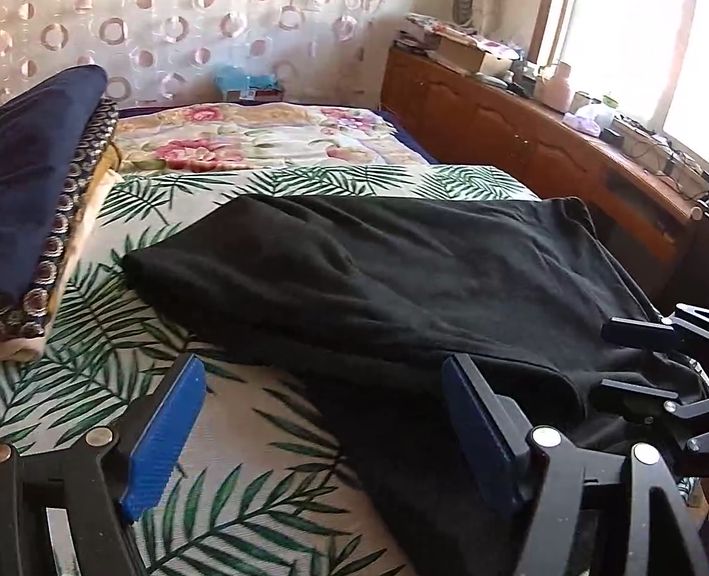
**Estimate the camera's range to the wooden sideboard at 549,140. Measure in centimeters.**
126.1

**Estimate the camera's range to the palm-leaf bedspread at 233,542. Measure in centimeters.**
13.0

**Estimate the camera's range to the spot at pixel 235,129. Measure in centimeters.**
110.6

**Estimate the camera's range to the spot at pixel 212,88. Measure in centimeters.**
167.5

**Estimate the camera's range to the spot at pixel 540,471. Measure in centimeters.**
6.7

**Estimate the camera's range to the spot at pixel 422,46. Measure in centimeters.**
175.4

